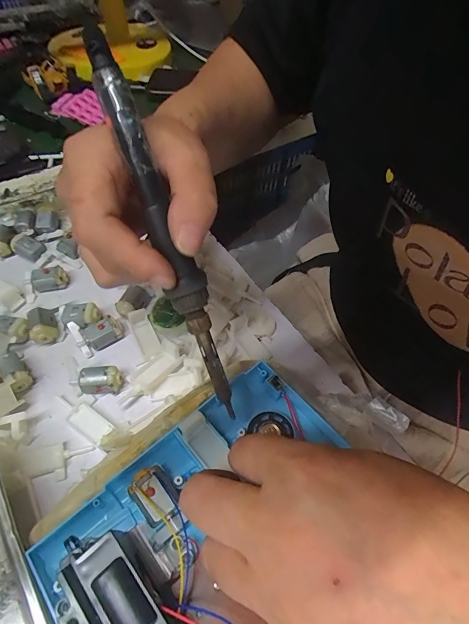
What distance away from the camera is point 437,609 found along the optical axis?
0.106 meters

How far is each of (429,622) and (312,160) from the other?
0.863 m

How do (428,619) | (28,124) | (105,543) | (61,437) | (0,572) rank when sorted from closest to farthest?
1. (428,619)
2. (105,543)
3. (0,572)
4. (61,437)
5. (28,124)

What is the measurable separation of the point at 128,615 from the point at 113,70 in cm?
22.8

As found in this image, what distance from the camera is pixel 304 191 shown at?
84.6 centimetres

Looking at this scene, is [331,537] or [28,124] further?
[28,124]

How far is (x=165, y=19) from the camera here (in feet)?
2.245

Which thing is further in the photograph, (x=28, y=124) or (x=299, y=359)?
(x=28, y=124)

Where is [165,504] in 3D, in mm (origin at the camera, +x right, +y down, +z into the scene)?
(-36, 100, 181)

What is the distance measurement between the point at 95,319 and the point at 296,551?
22.7cm

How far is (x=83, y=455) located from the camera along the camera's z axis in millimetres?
237

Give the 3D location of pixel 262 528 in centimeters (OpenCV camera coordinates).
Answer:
(1.0, 7.6, 12.2)

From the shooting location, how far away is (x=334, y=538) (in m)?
0.114

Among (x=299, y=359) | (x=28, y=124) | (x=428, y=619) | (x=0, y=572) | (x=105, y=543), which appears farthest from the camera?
(x=28, y=124)

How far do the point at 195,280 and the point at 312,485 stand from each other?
4.09 inches

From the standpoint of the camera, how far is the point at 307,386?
0.889 feet

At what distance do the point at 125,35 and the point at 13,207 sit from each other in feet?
1.432

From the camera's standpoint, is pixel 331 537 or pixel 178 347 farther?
pixel 178 347

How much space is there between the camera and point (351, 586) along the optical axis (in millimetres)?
110

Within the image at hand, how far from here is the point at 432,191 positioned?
169 millimetres

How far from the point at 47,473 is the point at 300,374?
0.190 m

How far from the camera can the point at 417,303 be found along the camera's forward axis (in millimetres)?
229

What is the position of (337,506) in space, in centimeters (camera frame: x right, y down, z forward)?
(3.5, 6.6, 11.8)
